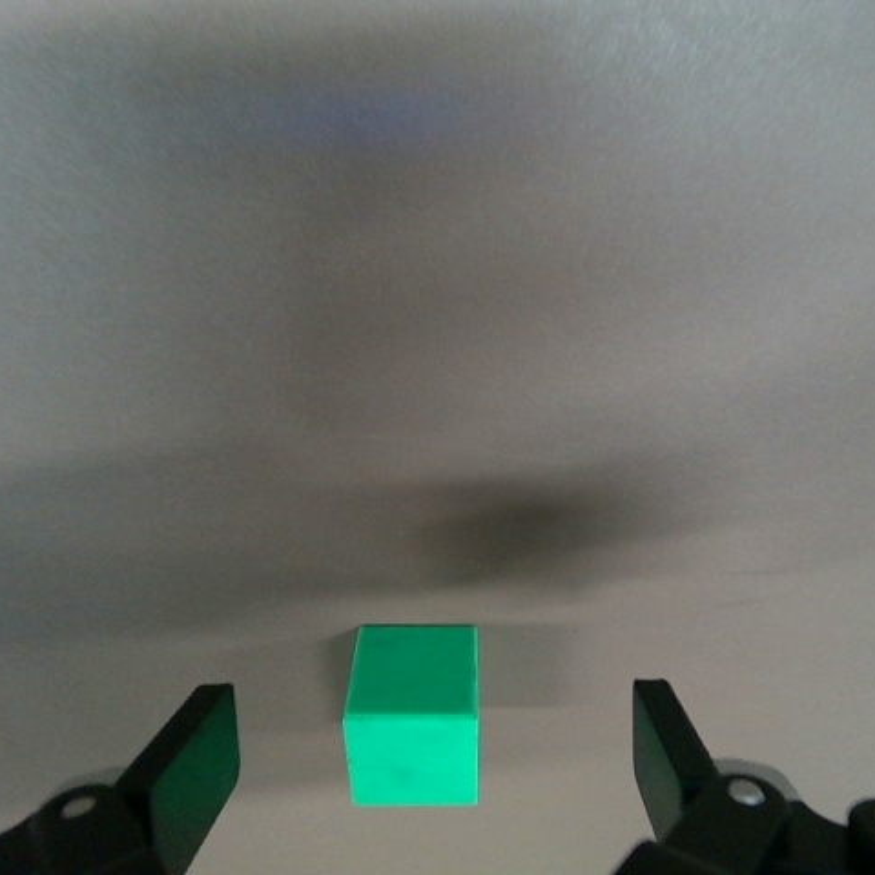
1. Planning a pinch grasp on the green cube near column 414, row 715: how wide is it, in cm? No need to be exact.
Approximately 4 cm.
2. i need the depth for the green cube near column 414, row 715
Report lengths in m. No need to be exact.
I'd estimate 0.18 m.
